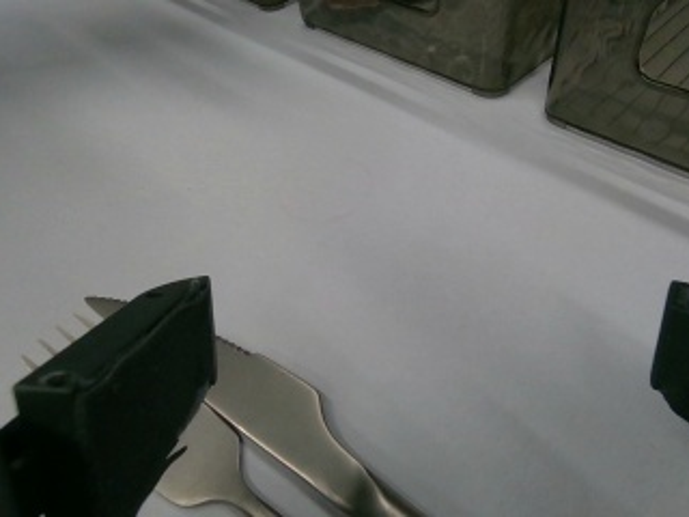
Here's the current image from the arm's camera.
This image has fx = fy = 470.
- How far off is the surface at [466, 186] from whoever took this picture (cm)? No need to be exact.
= 18
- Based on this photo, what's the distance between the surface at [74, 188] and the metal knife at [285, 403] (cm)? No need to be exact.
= 15
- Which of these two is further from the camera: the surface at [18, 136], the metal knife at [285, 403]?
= surface at [18, 136]
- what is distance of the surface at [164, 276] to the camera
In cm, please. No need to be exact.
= 17
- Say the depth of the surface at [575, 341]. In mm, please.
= 133
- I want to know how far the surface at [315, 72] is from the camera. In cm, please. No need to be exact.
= 25
